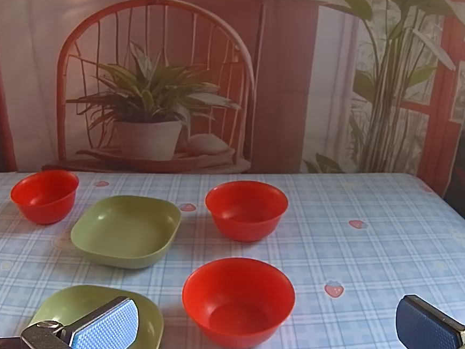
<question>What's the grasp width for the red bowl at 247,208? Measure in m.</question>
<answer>about 0.110 m</answer>
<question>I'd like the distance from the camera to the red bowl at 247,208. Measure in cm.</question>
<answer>about 62.4 cm</answer>
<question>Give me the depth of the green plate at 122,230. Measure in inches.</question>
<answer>about 22.1 in</answer>
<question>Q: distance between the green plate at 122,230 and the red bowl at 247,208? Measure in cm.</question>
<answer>about 19.3 cm</answer>
